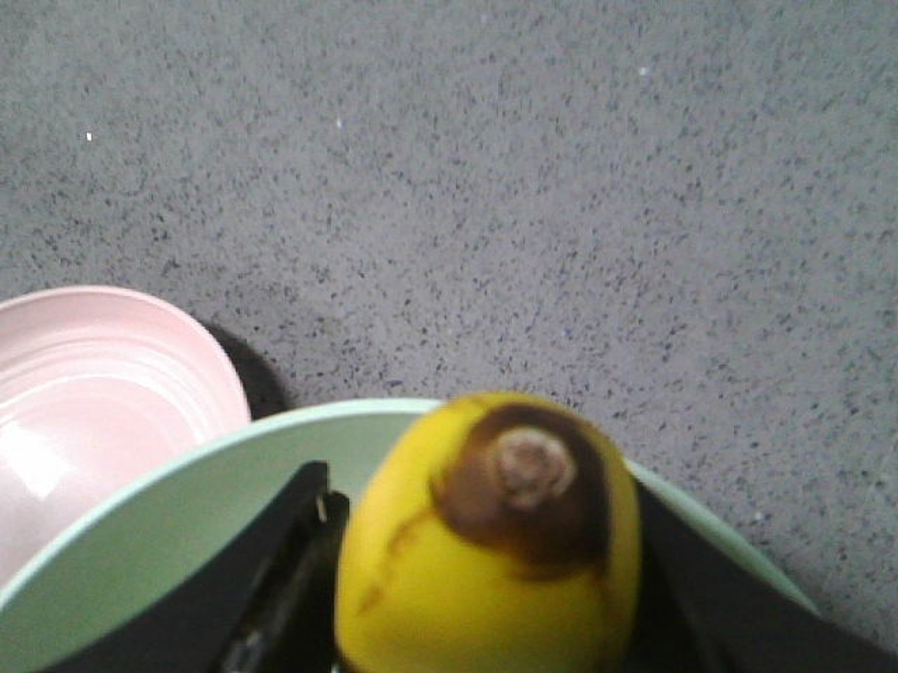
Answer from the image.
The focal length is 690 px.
### Quick check: is the bowl at pixel (117, 382) to the right of the end effector? True or false?
false

### From the camera's view, does the bowl at pixel (117, 382) sit to the right or to the left of the banana at pixel (491, 554)?
left

### Using the bowl at pixel (117, 382) as the baseline, is the banana at pixel (491, 554) farther from the camera or closer to it?
closer

